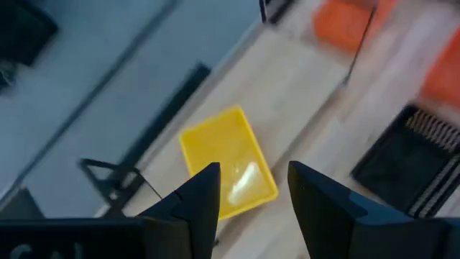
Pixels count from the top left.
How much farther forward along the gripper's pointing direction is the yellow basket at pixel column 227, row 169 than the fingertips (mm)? 242
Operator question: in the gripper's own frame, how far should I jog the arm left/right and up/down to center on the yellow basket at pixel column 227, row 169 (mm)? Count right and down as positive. [-19, 133]
